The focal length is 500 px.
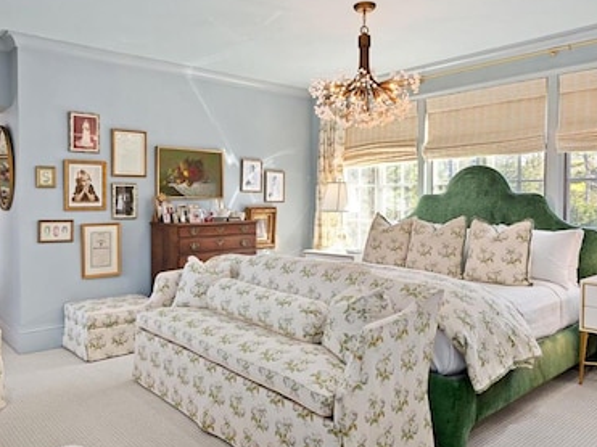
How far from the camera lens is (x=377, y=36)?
13.6ft

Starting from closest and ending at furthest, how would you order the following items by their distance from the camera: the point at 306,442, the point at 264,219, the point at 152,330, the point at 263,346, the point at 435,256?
the point at 306,442 < the point at 263,346 < the point at 152,330 < the point at 435,256 < the point at 264,219

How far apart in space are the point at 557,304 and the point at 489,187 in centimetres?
133

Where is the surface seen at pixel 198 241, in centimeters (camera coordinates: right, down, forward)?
(-100, 18, 488)

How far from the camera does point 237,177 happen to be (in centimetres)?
570

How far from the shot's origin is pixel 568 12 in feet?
12.2

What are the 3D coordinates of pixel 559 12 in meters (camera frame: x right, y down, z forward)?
(1.89, -1.55, 3.72)

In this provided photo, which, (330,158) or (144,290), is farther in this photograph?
(330,158)

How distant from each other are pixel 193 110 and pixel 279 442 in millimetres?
3720

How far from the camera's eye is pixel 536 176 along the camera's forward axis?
4.80 metres

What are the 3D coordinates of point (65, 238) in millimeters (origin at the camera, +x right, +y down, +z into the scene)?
(-2118, 135, 4361)

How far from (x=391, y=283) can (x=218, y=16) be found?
234 cm

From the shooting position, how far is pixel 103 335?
4.15m

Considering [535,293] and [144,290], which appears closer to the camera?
[535,293]

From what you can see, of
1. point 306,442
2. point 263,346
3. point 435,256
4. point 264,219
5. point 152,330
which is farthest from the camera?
point 264,219

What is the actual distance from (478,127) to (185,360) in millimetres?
3605

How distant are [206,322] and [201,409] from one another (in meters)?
0.51

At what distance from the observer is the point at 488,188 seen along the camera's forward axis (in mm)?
4772

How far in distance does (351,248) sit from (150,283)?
2551 mm

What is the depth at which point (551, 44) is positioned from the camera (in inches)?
174

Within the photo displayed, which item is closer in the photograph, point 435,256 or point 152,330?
point 152,330

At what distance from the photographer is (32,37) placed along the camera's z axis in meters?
3.98

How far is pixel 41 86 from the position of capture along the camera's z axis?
13.5 ft
